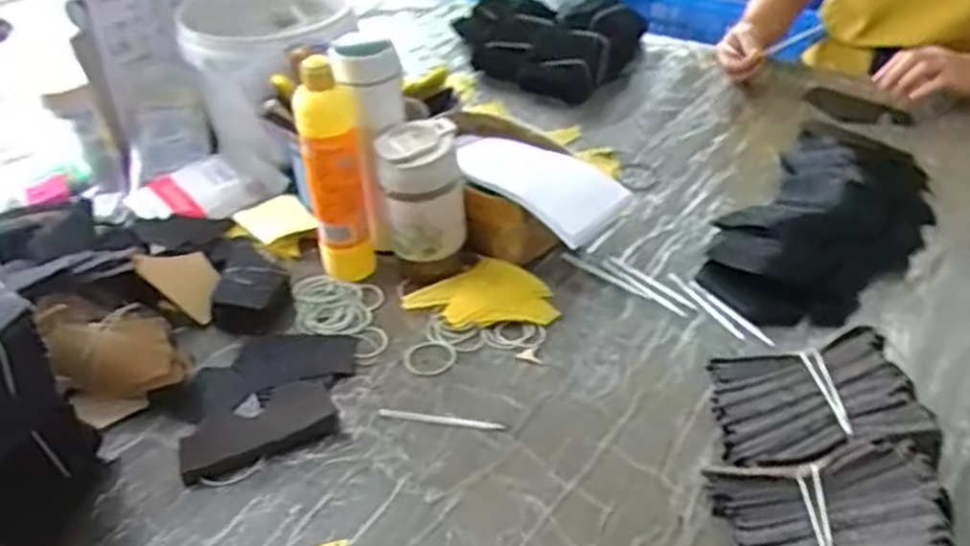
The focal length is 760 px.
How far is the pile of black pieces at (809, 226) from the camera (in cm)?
82.1
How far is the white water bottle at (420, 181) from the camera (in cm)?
76.0
